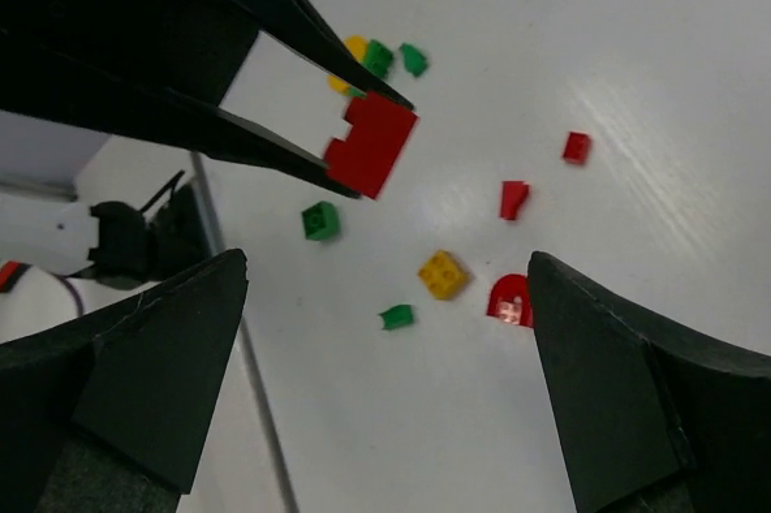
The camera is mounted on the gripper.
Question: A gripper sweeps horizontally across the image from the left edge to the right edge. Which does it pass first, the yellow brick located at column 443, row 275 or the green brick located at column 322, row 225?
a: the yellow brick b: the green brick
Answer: b

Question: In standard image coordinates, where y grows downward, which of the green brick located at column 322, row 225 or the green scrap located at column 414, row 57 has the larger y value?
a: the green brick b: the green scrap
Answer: a

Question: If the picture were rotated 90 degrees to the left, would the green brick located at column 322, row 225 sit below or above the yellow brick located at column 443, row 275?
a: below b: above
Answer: a

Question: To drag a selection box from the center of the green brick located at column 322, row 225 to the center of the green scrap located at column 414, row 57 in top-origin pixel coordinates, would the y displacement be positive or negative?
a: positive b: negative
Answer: b

